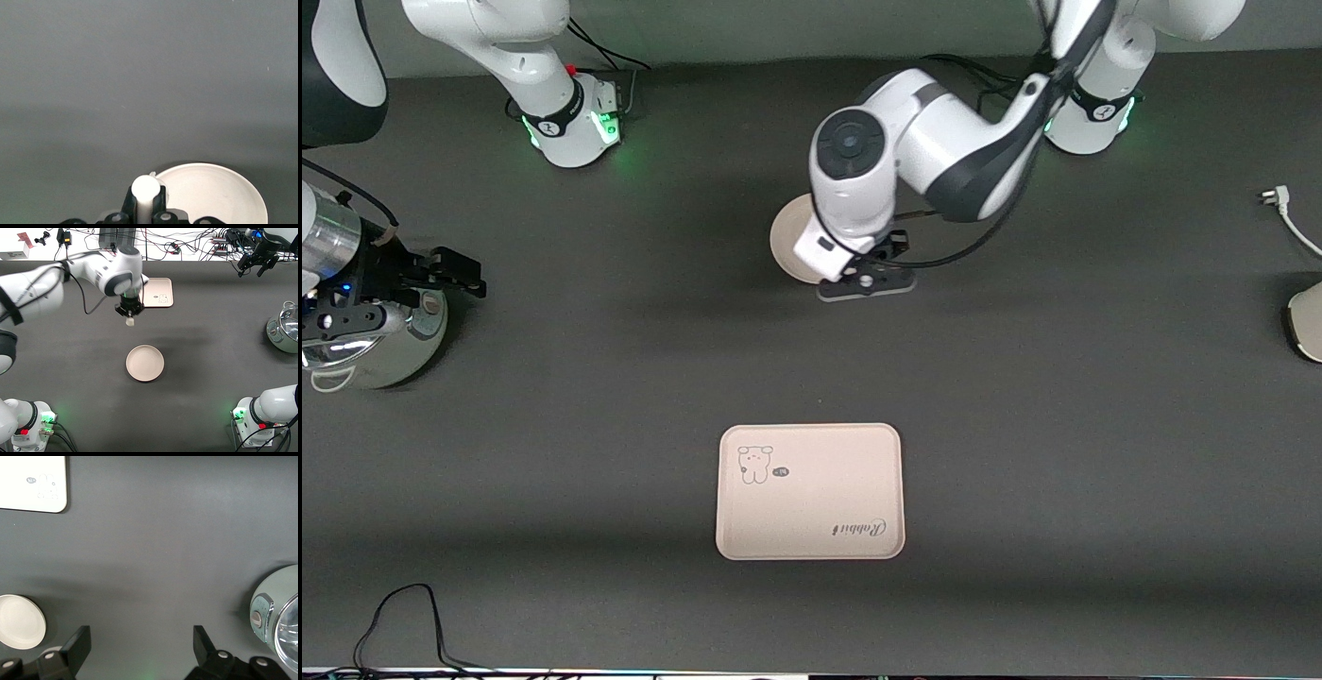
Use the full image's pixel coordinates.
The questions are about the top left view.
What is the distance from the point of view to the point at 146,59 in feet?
1.091

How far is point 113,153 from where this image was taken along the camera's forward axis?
0.375 metres

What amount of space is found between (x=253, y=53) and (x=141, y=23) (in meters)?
0.152

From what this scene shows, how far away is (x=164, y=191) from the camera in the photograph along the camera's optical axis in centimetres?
15.0

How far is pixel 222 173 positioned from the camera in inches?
13.72

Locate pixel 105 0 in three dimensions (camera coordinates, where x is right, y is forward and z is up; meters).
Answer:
(-0.057, 0.323, 0.146)

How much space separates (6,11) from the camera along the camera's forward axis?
0.348 meters

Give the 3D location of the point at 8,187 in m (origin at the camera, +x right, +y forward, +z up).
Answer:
(-0.241, 0.421, -0.130)

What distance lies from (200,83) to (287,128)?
0.137 meters

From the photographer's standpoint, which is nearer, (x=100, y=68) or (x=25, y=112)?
(x=100, y=68)

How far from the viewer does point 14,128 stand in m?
0.391

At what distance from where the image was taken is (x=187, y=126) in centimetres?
34.6

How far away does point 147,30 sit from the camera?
32.3 centimetres

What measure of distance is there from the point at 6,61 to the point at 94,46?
137mm

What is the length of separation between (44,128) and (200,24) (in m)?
0.277

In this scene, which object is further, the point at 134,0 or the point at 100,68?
the point at 100,68

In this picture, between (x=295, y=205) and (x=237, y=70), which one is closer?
(x=237, y=70)
